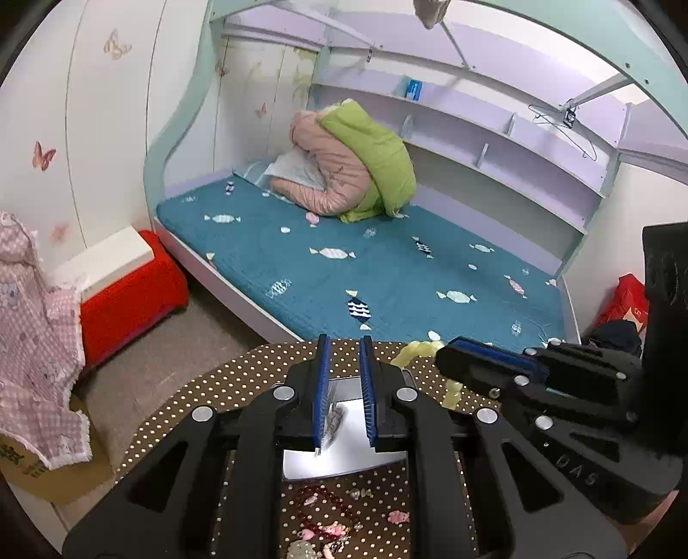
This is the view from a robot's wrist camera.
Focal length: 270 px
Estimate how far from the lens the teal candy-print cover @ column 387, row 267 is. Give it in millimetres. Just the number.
1005

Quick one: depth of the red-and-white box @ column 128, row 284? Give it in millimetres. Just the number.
767

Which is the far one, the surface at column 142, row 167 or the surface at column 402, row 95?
surface at column 402, row 95

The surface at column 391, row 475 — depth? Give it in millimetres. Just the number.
224

